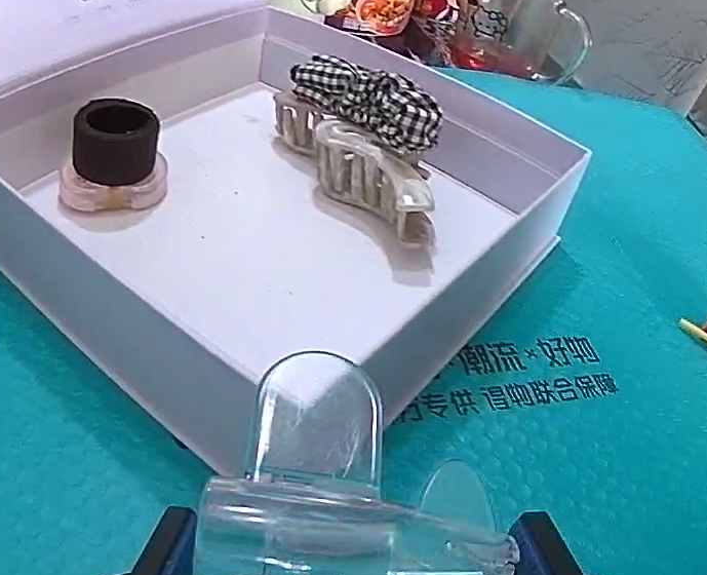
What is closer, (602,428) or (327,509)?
(327,509)

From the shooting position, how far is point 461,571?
3.87 inches

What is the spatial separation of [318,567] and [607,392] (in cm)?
19.5

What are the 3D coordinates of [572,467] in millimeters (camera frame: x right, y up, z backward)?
(83, -67, -221)

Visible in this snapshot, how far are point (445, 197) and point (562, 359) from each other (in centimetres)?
11.4

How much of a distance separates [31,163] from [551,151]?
0.261 metres

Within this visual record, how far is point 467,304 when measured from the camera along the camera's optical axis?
9.06 inches

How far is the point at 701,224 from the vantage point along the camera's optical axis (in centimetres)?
36.8

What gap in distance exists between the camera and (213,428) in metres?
0.183

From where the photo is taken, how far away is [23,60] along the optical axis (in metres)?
0.260

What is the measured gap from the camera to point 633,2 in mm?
742

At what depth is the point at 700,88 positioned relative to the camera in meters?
0.675

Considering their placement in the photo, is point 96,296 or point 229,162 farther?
point 229,162

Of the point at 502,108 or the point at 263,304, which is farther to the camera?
the point at 502,108

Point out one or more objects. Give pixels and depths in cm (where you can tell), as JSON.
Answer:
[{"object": "clear hair clip", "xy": [344, 566]}, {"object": "open white box", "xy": [251, 237], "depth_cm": 28.4}]

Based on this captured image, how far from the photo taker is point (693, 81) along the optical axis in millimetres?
666

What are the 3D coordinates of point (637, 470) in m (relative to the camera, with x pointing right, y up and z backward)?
(0.113, -0.070, -0.224)

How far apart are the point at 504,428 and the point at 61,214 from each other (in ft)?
0.723
